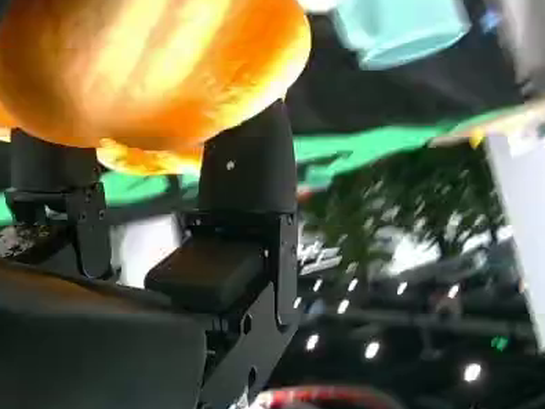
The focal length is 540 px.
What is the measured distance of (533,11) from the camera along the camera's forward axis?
1.93 metres

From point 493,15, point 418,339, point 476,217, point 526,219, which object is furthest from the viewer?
point 418,339

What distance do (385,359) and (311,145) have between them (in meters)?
4.42

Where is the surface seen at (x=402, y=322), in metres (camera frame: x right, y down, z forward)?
(1.122, 1.033, 4.908)

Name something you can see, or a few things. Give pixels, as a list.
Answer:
- bread roll (140, 43)

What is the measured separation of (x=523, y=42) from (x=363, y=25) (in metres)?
1.80

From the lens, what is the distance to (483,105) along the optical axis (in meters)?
1.00

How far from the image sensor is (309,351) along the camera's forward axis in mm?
5025

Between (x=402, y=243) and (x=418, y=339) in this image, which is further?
(x=418, y=339)

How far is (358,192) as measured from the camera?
3.84 metres

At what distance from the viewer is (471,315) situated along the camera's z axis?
4.70 m

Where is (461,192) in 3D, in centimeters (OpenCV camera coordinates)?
(123.0, -8.0, 368.8)

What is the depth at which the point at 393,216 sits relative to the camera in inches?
153.04

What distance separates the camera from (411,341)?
4877 mm

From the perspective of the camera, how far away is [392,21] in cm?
41.3

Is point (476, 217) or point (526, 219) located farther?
point (476, 217)

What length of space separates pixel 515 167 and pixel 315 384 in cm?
313.9

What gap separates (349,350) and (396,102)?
4.37m
